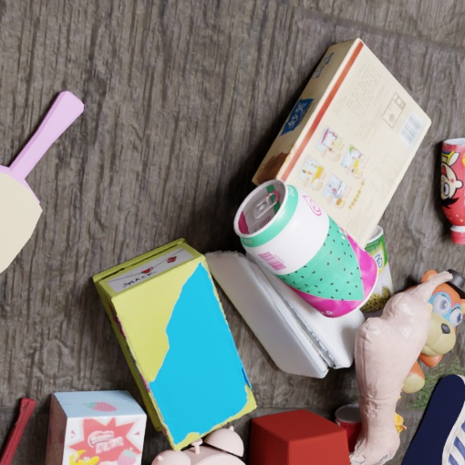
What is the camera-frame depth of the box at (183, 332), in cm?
98.4
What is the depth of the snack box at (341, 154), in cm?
99.4
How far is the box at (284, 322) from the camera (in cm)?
102.2
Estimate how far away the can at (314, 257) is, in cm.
92.3
